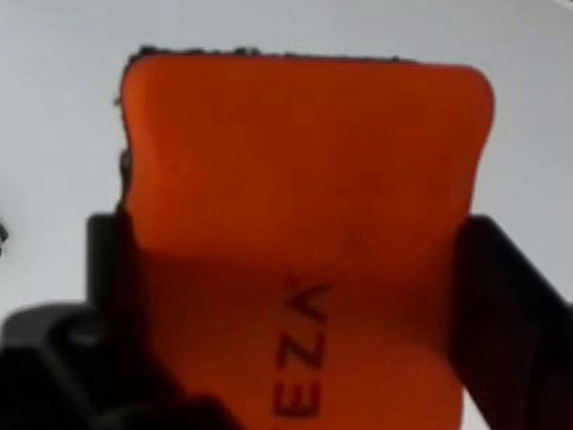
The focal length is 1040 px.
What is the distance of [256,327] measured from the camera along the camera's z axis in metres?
0.150

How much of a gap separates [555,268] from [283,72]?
318mm

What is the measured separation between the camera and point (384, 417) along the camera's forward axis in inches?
6.17

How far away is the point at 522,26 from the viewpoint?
49.7 centimetres

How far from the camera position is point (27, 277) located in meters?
0.385

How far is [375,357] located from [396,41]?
1.099 ft

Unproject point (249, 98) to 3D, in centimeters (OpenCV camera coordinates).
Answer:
(-0.5, -1.6, 14.3)

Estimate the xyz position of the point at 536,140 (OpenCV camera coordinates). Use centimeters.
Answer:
(10.3, -3.2, 46.6)

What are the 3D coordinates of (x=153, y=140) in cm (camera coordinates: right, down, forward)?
(-1.8, -1.0, 14.1)

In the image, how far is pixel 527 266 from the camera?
153 mm

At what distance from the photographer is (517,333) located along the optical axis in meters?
0.144

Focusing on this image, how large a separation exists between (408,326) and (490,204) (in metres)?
0.299

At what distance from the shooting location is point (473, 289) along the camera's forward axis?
0.519ft

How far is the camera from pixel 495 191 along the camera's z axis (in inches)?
17.71

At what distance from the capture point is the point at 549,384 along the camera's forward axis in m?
0.136

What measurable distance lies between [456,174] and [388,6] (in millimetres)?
346
